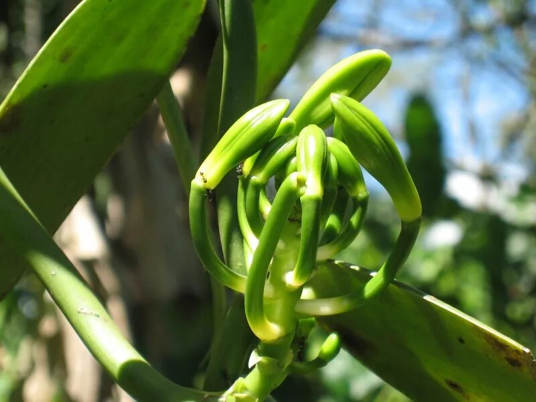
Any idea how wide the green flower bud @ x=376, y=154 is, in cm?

0.9 centimeters

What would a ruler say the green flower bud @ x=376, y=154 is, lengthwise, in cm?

3.4 centimeters

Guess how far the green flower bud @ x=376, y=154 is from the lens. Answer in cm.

24.1 centimeters

